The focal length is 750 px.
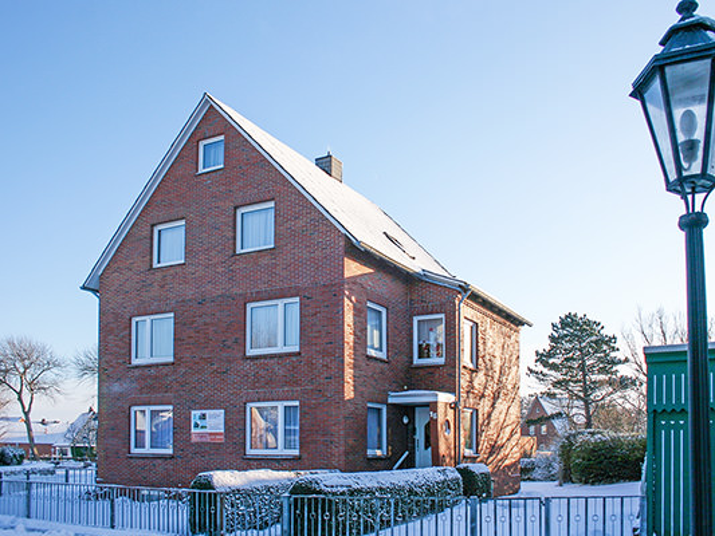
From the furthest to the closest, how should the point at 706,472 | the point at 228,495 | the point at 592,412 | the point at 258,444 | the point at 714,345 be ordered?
1. the point at 592,412
2. the point at 258,444
3. the point at 228,495
4. the point at 714,345
5. the point at 706,472

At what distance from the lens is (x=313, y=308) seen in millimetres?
17831

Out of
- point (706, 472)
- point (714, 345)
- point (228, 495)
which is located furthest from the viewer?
point (228, 495)

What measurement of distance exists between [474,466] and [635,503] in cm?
364

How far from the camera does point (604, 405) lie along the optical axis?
43993 mm

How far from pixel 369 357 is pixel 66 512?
7571mm

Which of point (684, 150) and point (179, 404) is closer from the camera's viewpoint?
point (684, 150)

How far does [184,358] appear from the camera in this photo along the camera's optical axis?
19.7 meters

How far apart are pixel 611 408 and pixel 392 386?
1070 inches

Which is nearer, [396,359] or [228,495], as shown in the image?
[228,495]

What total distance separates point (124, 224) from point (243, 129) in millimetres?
4775

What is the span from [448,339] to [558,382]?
2862 cm

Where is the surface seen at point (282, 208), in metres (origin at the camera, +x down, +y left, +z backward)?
(-1.51, 1.90, -18.91)

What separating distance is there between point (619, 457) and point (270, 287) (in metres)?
11.4

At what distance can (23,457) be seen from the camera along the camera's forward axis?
127ft

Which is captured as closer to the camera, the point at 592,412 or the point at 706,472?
the point at 706,472

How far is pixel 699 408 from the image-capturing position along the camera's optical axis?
402cm

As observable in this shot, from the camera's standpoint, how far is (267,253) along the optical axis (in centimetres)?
1882

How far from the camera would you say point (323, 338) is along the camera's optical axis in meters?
17.5

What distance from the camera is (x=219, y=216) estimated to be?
19.9 metres

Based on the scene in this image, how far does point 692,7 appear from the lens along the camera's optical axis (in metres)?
4.62

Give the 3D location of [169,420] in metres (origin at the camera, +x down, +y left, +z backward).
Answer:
(4.08, 5.03, -20.00)

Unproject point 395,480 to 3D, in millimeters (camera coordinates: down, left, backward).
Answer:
(4002, -706, -14045)
